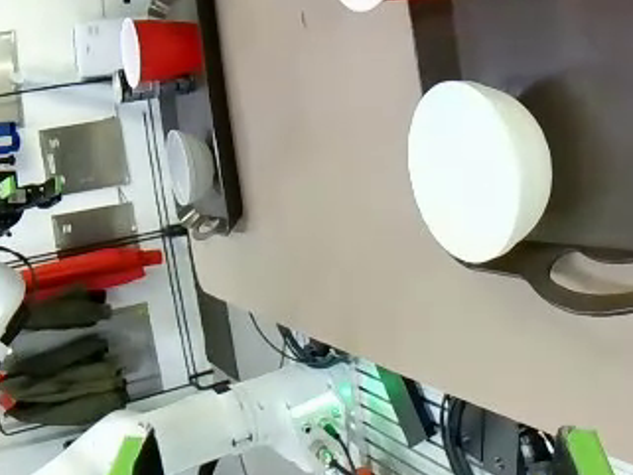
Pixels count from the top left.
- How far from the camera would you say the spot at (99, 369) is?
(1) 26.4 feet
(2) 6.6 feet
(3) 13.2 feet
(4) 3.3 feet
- (3)
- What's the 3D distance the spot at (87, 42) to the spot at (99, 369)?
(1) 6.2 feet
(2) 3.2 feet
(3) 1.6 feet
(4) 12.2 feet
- (1)
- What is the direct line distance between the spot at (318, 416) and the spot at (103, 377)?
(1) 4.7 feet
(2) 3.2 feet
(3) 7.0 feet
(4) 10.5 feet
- (4)
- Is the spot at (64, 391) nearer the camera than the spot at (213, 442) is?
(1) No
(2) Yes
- (1)
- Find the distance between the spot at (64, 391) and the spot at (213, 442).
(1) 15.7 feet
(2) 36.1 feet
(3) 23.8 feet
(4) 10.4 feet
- (4)
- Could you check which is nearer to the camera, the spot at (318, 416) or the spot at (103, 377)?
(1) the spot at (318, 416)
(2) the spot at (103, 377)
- (1)
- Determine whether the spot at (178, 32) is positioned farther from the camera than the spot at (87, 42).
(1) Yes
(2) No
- (2)
